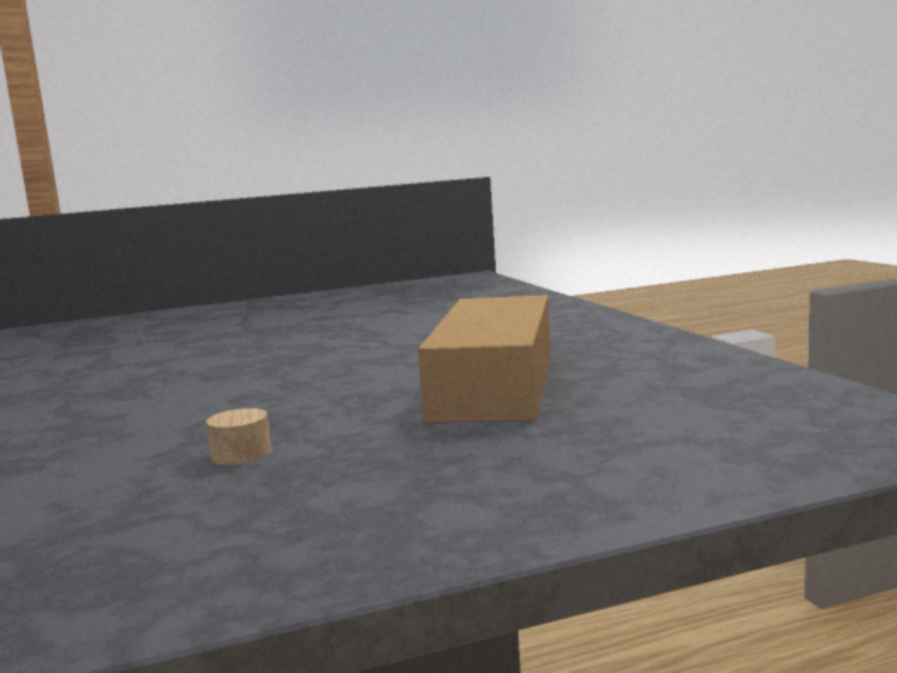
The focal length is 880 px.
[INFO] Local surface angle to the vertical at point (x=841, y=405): 90 degrees
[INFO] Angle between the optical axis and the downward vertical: 78 degrees
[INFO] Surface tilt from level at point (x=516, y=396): 90 degrees
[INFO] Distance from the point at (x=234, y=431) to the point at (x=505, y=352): 19.2 cm
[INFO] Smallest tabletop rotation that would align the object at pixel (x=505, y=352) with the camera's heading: 10 degrees
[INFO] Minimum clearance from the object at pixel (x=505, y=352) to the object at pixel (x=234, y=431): 11.1 cm
